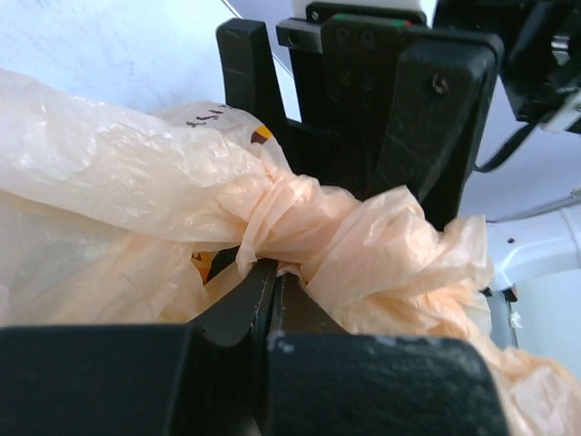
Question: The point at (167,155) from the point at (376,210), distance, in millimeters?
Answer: 72mm

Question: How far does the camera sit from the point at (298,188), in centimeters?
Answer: 12.2cm

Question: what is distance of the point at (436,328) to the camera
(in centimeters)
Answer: 12.2cm

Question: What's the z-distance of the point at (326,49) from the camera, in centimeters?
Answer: 13.1cm

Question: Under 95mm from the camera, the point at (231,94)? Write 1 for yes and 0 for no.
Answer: 0

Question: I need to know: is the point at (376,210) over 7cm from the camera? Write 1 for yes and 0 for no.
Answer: 1

